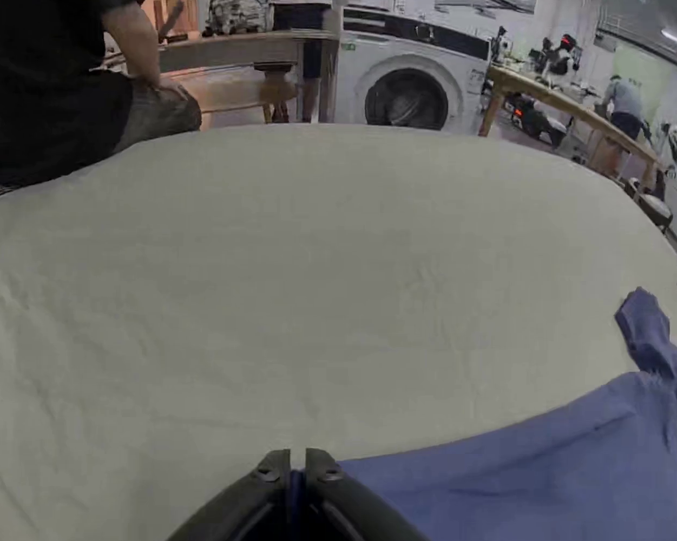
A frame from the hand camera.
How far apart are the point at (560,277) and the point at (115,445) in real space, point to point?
Around 50.8 cm
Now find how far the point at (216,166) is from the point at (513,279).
Around 44.3 cm
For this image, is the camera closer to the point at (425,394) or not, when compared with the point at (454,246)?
Yep
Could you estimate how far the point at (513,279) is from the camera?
Around 32.9 cm
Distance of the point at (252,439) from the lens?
Around 17.3 cm
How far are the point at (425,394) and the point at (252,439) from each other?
Around 13.1 cm
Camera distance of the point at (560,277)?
Around 35.1 cm
